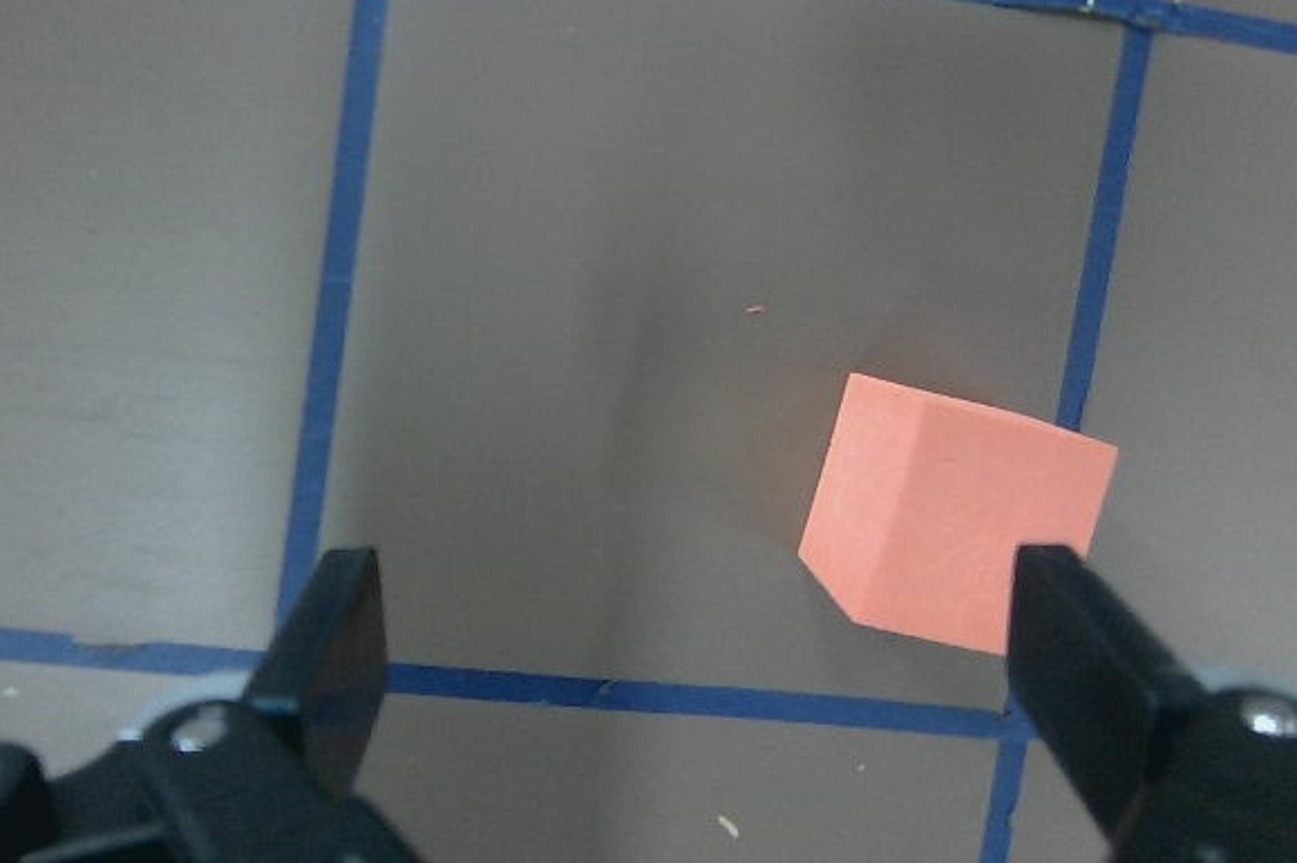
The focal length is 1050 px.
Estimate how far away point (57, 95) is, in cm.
31.0
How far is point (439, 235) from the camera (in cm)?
32.3
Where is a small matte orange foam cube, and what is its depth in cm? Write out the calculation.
Position in the image: (940, 484)
Edge pixels: (920, 635), (986, 405)
Apparent size = √((986 − 920)² + (635 − 405)²) = 239 px
True size ≈ 6.5 cm
Depth = focal length × true size / apparent size = 1050 × 6.5 / 239 = 28.6 cm
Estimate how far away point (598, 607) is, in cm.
33.6
